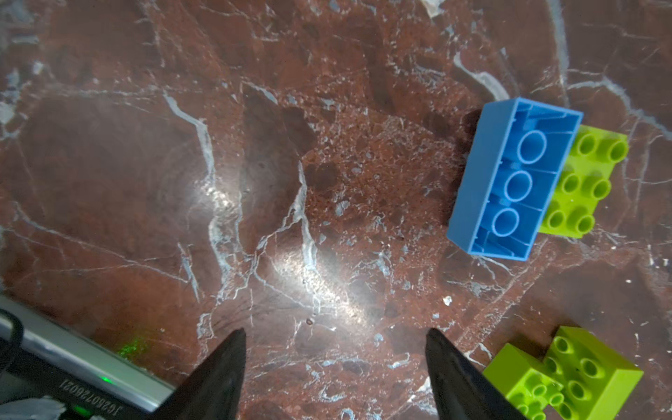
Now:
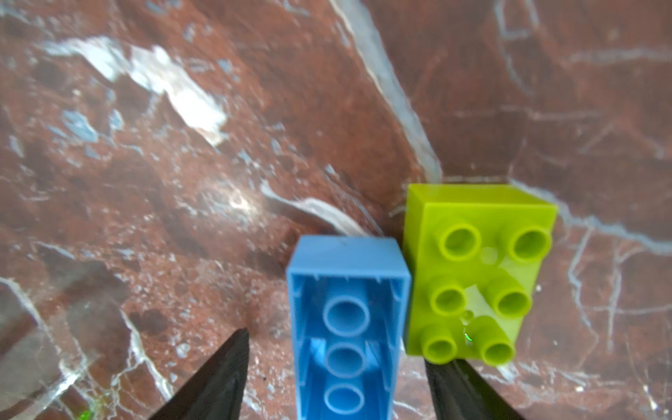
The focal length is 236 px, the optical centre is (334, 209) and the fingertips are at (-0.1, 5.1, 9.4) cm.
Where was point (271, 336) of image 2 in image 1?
[421, 195]
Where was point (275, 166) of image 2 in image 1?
[468, 42]
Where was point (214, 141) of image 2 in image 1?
[432, 14]
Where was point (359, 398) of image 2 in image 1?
[516, 220]
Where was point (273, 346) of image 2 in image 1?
[420, 205]
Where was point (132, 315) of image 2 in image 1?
[308, 168]
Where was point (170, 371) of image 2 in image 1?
[322, 231]
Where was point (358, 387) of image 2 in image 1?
[517, 212]
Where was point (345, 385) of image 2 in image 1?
[510, 209]
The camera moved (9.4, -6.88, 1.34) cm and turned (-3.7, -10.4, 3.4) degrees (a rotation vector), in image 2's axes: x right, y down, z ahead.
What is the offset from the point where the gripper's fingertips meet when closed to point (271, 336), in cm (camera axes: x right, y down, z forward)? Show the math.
In image 1: (421, 195)
Lens distortion: small
With the camera's turn undone = (421, 195) rotated by (3.7, 10.4, -3.4) degrees = (473, 171)
Shift in x = 473 - 271 = 202 px
Pixels from centre = 473 - 334 = 139 px
Depth = (focal length × move right - pixels from centre × move ahead) / shift = (236 × 9.4 - 139 × 1.34) / 202 = (2218.4 - 186.26) / 202 = 2032.14 / 202 = 10.1 cm
Right of the camera ≈ -2.7 cm
Down from the camera ≈ 5.2 cm
From the fingertips = (right, down, depth) - fingertips = (-2.7, 5.2, 10.1) - (-0.1, 5.1, 9.4) = (-2.6, 0.1, 0.7) cm
Would the fingertips close on that exact spot? maybe
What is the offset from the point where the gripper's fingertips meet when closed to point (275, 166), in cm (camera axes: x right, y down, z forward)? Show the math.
In image 1: (468, 42)
Lens distortion: small
With the camera's turn undone = (468, 42) rotated by (3.7, 10.4, -3.4) degrees = (529, -18)
Shift in x = 529 - 275 = 254 px
Pixels from centre = 529 - 334 = 195 px
Depth = (focal length × move right - pixels from centre × move ahead) / shift = (236 × 9.4 - 195 × 1.34) / 254 = (2218.4 - 261.3) / 254 = 1957.1 / 254 = 7.7 cm
Right of the camera = (x - centre x) × depth / focal length = (275 - 334) × 7.7 / 236 = -1.9 cm
Down from the camera = (y - centre y) × depth / focal length = (166 - 209) × 7.7 / 236 = -1.4 cm
From the fingertips = (right, down, depth) - fingertips = (-1.9, -1.4, 7.7) - (-0.1, 5.1, 9.4) = (-1.8, -6.5, -1.7) cm
Would the fingertips close on that exact spot? no
